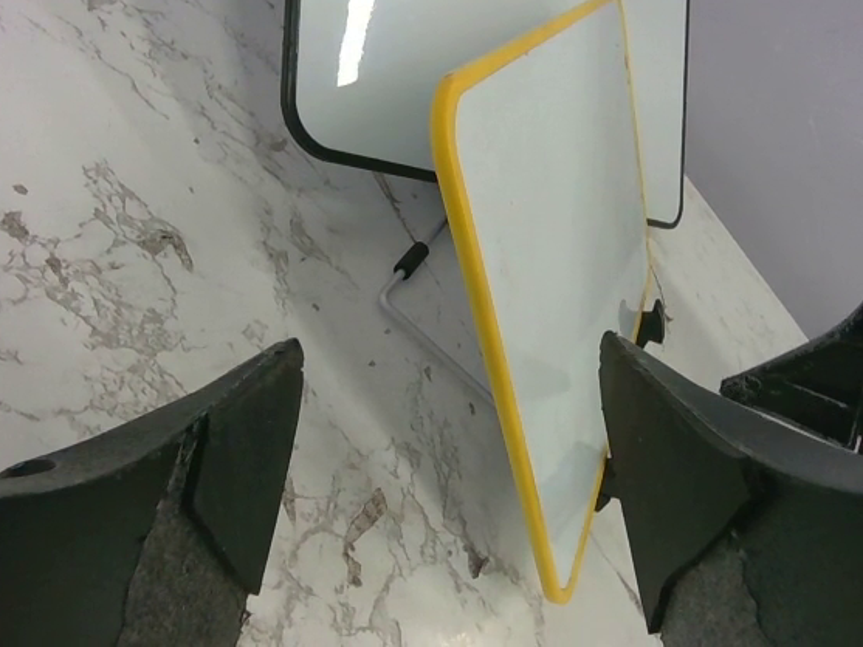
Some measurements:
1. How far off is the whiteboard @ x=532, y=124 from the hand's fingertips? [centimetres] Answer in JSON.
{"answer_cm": 11.5}
